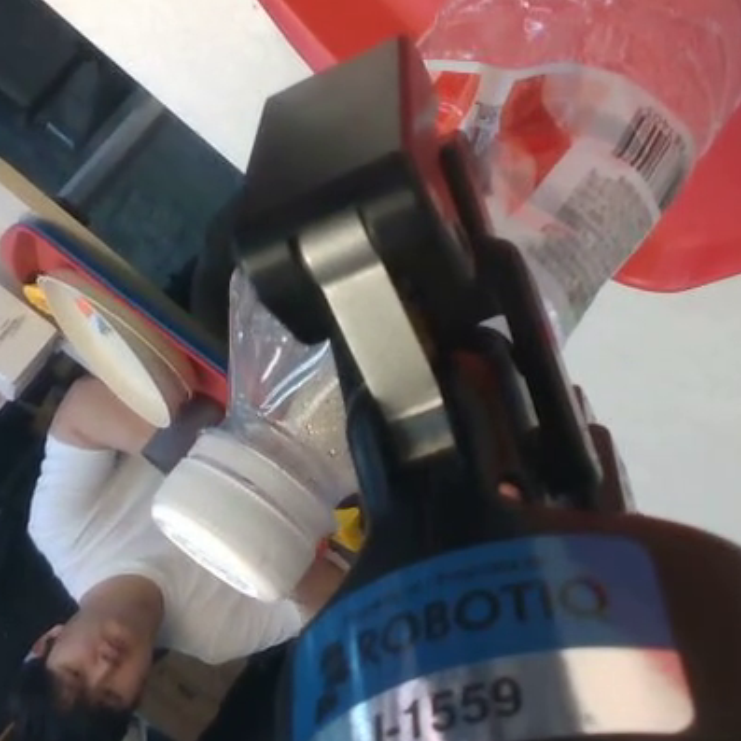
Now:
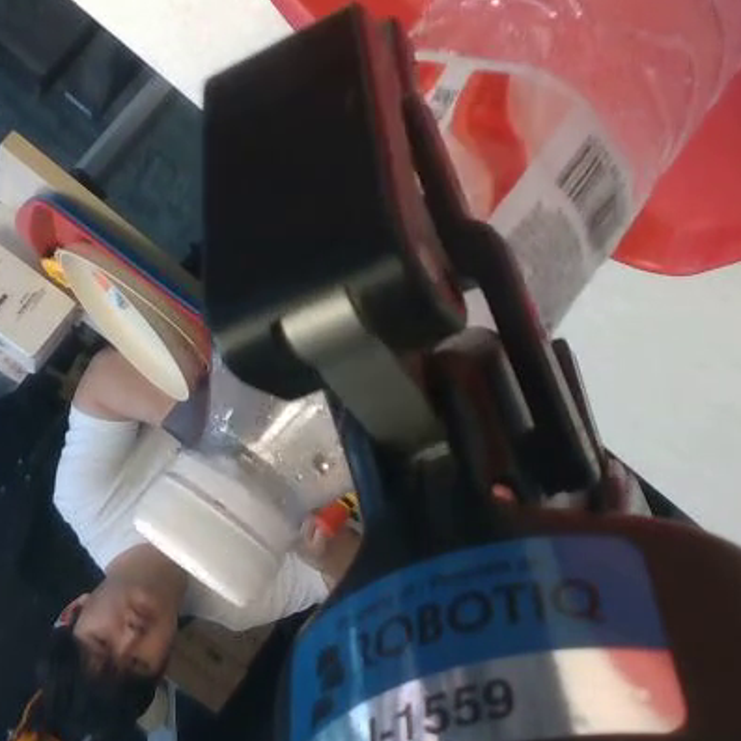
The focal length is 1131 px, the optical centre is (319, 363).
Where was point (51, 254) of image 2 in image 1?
[33, 281]
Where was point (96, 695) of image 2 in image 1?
[69, 728]
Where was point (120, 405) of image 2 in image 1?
[98, 434]
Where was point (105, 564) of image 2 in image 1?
[79, 595]
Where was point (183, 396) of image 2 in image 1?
[165, 423]
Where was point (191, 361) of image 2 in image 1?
[173, 387]
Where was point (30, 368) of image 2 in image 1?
[9, 395]
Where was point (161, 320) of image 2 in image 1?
[144, 346]
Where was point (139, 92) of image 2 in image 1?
[119, 125]
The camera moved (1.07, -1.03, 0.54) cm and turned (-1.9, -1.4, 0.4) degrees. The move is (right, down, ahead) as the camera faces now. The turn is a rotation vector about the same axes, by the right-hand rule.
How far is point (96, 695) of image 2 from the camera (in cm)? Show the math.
Match in image 1: (69, 728)
Lens distortion: small
Corrected for the turn = (69, 728) rotated by (1.9, 1.4, -0.4) degrees = (103, 687)
Parallax in y = 687 − 695 = -8 px, too small to triangulate
Depth by eye ≈ 181.6 cm
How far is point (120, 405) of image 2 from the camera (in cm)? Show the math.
Match in image 1: (98, 434)
Lens distortion: small
Corrected for the turn = (98, 434) rotated by (1.9, 1.4, -0.4) degrees = (127, 398)
Parallax in x = 127 − 120 = 7 px, too small to triangulate
Depth by eye ≈ 180.5 cm
